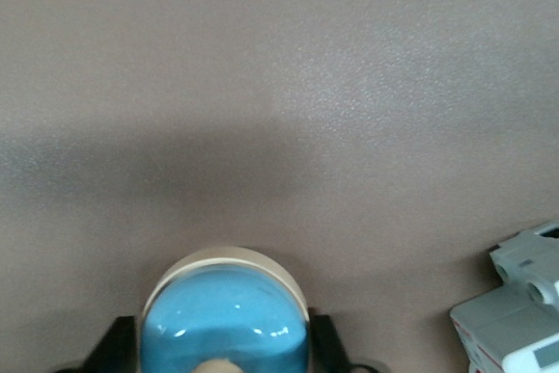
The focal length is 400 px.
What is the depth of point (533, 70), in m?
0.143
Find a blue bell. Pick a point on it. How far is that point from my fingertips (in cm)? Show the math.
Where the fingertips would meet: pixel (222, 330), depth ~ 16.4 cm
Blue bell: pixel (224, 334), depth ~ 12.3 cm
Ahead = object depth - fingertip depth = 12.3 - 16.4 = -4.1 cm
Right of the fingertips ~ 0.3 cm
Down from the fingertips ~ -1.4 cm
Straight-line distance = sqrt(ahead**2 + right**2 + down**2) = sqrt((-4.1)**2 + 0.3**2 + (-1.4)**2) = 4.3 cm
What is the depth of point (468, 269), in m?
0.152
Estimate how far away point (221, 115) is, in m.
0.147
